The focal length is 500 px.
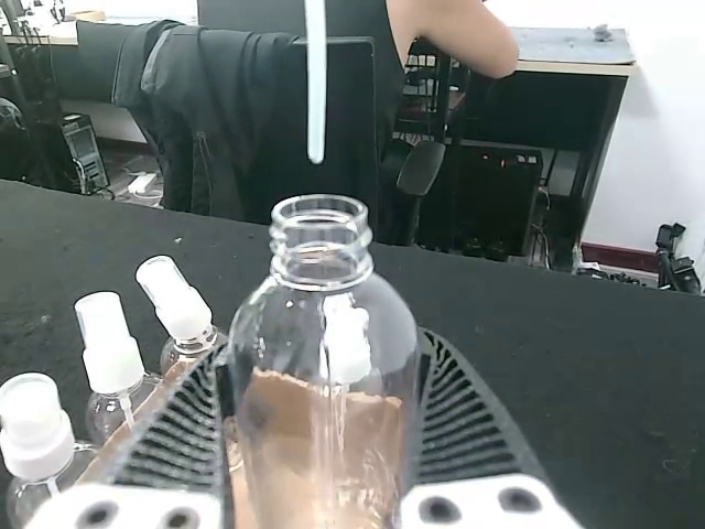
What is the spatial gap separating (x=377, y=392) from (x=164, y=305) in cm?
14.5

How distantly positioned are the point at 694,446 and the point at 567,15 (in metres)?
1.55

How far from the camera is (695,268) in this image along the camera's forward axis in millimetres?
1504

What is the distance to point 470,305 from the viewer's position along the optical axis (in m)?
0.40

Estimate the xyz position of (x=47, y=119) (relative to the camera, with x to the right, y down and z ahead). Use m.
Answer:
(-1.065, -0.502, 1.786)

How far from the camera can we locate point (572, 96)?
1.51 meters

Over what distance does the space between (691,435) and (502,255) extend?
1376mm

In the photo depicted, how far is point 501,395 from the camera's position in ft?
1.09

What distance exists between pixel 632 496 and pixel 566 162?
4.999 feet

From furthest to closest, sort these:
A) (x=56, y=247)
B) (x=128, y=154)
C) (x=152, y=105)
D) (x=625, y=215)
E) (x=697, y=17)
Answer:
(x=128, y=154), (x=625, y=215), (x=697, y=17), (x=152, y=105), (x=56, y=247)

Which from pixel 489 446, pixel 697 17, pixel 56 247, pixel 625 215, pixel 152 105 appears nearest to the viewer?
pixel 489 446

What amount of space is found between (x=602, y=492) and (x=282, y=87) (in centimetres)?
54.7

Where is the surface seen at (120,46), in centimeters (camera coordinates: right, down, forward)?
(-29.6, -28.0, 65.7)

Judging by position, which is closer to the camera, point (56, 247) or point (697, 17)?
point (56, 247)

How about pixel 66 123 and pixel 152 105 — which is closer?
pixel 152 105

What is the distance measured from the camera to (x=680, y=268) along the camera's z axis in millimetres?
1511

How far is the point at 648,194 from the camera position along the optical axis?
1.58 meters

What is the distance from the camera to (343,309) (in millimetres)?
106

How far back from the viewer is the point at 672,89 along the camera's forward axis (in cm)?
143.1

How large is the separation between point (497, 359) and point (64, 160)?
1.91 meters

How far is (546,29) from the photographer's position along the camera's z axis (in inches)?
61.76

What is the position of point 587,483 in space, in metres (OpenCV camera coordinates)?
(0.136, 0.125, 0.282)

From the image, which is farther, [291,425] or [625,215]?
[625,215]
